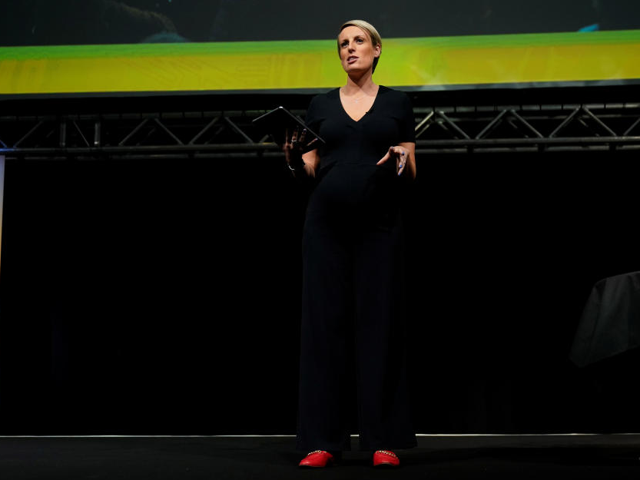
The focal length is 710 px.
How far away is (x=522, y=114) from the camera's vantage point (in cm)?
453

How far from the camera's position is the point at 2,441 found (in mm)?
3759

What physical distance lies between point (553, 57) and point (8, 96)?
314cm

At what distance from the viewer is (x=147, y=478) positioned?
1.85 m

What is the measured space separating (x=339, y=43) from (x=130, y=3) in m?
2.40

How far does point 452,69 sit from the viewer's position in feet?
13.2

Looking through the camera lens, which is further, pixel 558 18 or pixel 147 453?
pixel 558 18

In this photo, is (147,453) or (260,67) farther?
(260,67)

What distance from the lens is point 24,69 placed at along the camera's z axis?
421 cm

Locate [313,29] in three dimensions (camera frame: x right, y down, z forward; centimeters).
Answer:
(-3, -120, 409)

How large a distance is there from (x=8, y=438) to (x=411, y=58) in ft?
10.1

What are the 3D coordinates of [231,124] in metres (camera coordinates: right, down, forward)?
(-0.56, -0.74, 4.58)

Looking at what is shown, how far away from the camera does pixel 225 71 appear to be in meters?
4.14

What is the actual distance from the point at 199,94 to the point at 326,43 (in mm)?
793

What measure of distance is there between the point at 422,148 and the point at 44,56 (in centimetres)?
236

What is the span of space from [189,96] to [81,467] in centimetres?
254

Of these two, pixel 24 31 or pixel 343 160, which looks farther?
pixel 24 31

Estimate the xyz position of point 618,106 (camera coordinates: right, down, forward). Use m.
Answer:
(1.87, -0.84, 4.44)

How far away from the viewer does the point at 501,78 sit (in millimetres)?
3996

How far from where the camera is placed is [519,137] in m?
4.71

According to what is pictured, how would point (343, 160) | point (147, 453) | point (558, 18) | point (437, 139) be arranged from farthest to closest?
point (437, 139), point (558, 18), point (147, 453), point (343, 160)

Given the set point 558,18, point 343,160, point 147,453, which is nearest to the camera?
point 343,160

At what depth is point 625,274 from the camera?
2.17 meters
